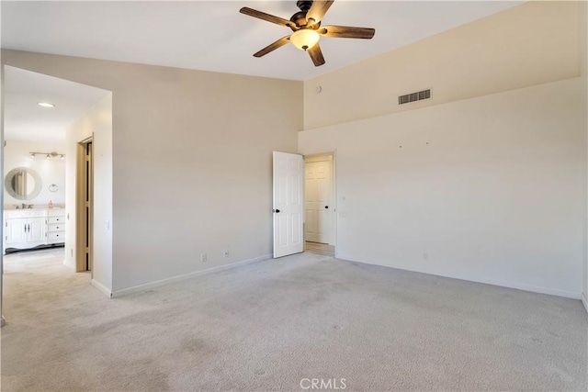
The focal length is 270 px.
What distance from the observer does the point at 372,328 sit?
2621 mm

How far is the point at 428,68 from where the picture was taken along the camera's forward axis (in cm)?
436

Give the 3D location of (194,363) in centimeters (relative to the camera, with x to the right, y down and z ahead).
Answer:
(-77, 130, 211)

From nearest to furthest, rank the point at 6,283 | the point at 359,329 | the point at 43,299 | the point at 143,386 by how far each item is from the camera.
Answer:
the point at 143,386, the point at 359,329, the point at 43,299, the point at 6,283

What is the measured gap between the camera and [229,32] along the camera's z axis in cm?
329

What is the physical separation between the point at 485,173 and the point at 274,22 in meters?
3.36

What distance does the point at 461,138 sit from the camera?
3.95 m

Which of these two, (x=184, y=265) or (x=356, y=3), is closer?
(x=356, y=3)

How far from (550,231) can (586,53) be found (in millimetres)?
2038

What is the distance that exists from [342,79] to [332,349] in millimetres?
4782

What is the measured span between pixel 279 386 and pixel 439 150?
3.83 m

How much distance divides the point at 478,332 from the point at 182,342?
8.82 ft

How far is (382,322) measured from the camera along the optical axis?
8.96 feet

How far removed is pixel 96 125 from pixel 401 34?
4666 millimetres

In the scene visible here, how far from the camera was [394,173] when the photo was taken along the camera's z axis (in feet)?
15.1

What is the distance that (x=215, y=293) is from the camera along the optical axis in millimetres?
3535

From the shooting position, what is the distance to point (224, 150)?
4598mm

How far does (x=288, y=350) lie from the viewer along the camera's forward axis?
2.27 metres

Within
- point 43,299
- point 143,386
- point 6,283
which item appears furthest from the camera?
point 6,283

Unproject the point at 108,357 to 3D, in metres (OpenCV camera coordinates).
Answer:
(-1.49, 1.30, 2.18)

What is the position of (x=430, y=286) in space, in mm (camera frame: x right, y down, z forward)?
(1871, 1248, 3721)

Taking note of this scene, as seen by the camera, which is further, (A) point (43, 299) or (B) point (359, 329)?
(A) point (43, 299)

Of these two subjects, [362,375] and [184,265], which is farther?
[184,265]
